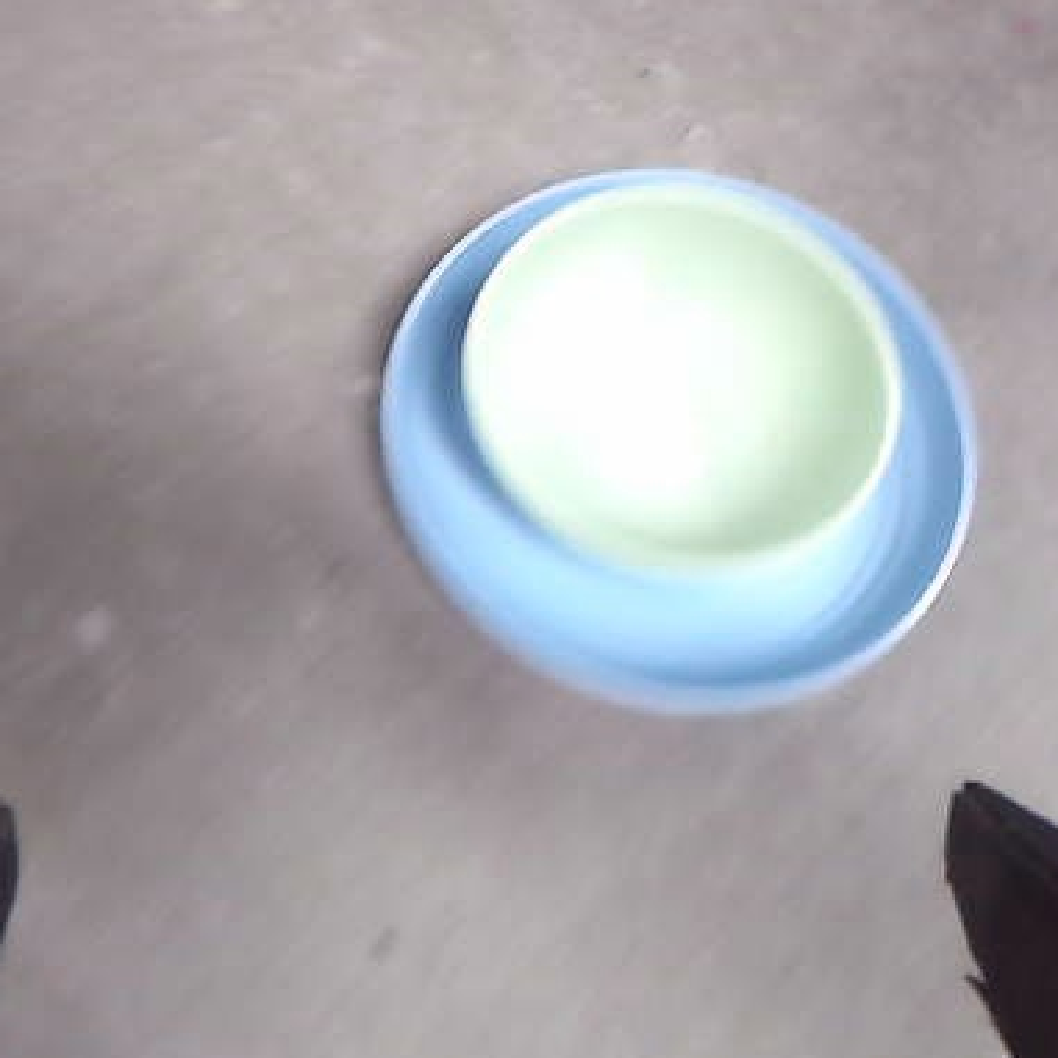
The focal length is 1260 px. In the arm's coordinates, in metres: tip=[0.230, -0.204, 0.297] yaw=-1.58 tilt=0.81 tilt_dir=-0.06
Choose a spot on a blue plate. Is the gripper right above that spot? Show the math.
Blue plate: at (642, 640)
Spot straight below the gripper: (448, 1032)
Error right in the image ≈ 0.063 m
Error up in the image ≈ 0.119 m
Image right, in the arm's axes = (cos(yaw), sin(yaw)) = (cos(-1.58), sin(-1.58)) = (-0.009, -1.000)
Image up, in the arm's axes = (-sin(yaw), cos(yaw)) = (1.000, -0.009)
Move = error right * image right + error up * image up = 0.063 * (-0.009, -1.000) + 0.119 * (1.000, -0.009) = (0.118, -0.064) m
Goal = tip + move = (0.230, -0.204) + (0.118, -0.064) = (0.348, -0.268) m
Length of the move = sqrt(0.118^2 + (-0.064)^2) = 0.134 m
Lined up (within 0.02 m)? 0.134 >= 0.02, so no
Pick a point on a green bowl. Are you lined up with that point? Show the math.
Green bowl: at (678, 370)
Spot straight below the gripper: (448, 1032)
Error right in the image ≈ 0.082 m
Error up in the image ≈ 0.222 m
Image right, in the arm's axes = (cos(yaw), sin(yaw)) = (cos(-1.58), sin(-1.58)) = (-0.009, -1.000)
Image up, in the arm's axes = (-sin(yaw), cos(yaw)) = (1.000, -0.009)
Move = error right * image right + error up * image up = 0.082 * (-0.009, -1.000) + 0.222 * (1.000, -0.009) = (0.221, -0.084) m
Goal = tip + move = (0.230, -0.204) + (0.221, -0.084) = (0.451, -0.288) m
Length of the move = sqrt(0.221^2 + (-0.084)^2) = 0.236 m
Lined up (within 0.02 m)? 0.236 >= 0.02, so no
